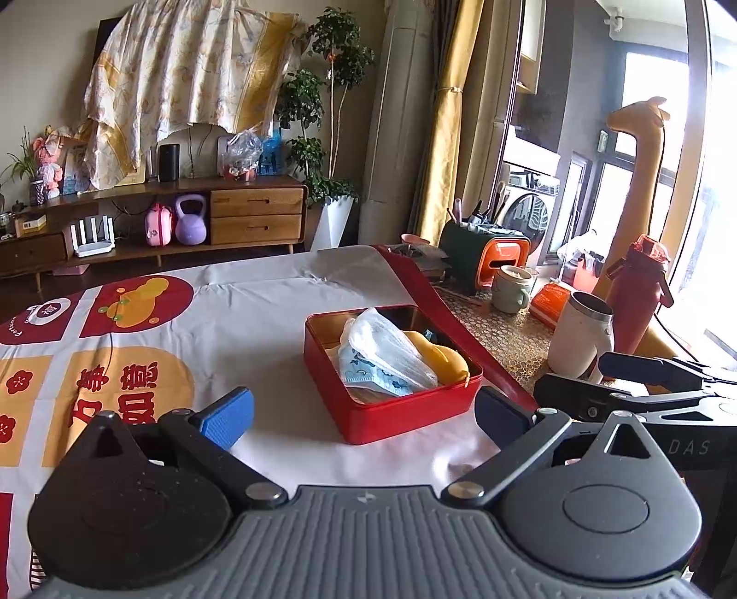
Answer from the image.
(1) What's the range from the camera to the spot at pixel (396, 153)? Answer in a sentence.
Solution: The distance between the camera and the spot at pixel (396, 153) comes out to 5.9 feet.
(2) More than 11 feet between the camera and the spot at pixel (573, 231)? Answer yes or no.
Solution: no
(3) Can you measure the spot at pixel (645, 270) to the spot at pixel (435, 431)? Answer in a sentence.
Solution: distance from the spot at pixel (645, 270) to the spot at pixel (435, 431) is roughly 1.4 feet
